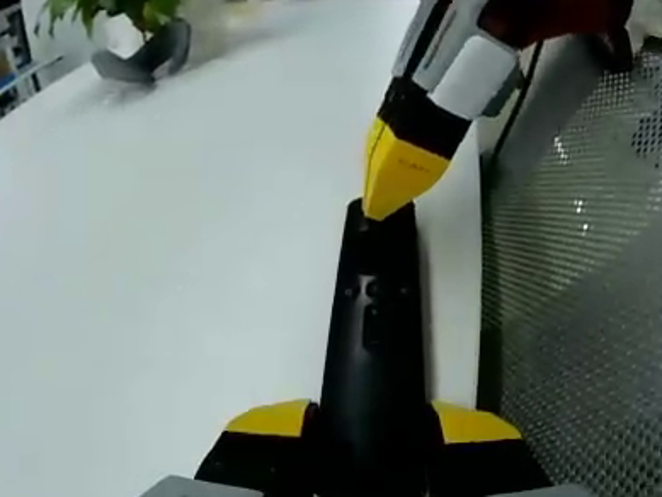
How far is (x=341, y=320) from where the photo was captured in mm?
142

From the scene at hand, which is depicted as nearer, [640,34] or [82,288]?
[640,34]

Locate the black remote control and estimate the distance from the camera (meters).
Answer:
(371, 356), 0.127 meters

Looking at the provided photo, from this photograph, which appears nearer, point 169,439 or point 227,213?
point 169,439

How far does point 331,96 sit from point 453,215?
0.688ft

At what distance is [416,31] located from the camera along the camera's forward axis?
142 mm

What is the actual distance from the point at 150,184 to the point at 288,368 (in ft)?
0.63

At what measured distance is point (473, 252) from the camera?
175 millimetres

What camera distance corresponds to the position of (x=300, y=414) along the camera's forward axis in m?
0.10

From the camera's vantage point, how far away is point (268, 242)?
0.20m

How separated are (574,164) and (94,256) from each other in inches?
11.69

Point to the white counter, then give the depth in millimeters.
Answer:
(118, 297), 177 millimeters

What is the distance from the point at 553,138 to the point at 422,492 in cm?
19.7

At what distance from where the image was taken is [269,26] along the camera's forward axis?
0.69 meters

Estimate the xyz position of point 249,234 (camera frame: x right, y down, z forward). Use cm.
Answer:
(-4.7, -0.8, 20.4)

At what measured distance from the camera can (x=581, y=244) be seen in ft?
0.46

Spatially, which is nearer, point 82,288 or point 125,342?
point 125,342

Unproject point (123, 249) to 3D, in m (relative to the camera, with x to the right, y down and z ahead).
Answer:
(-0.135, 0.003, 0.205)

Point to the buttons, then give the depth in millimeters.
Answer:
(370, 314), 139 millimeters

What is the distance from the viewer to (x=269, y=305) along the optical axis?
0.550ft
